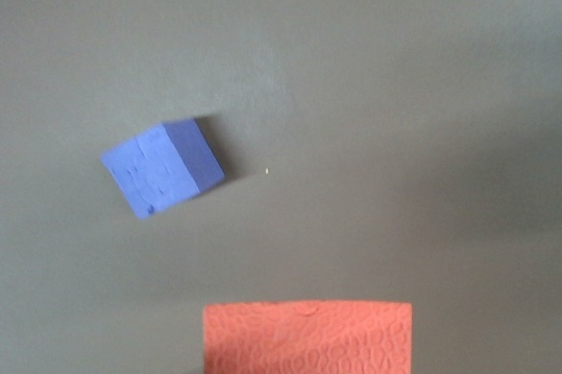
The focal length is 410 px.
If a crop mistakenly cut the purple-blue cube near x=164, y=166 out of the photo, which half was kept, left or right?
right
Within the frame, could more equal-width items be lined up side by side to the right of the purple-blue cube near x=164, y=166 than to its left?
yes
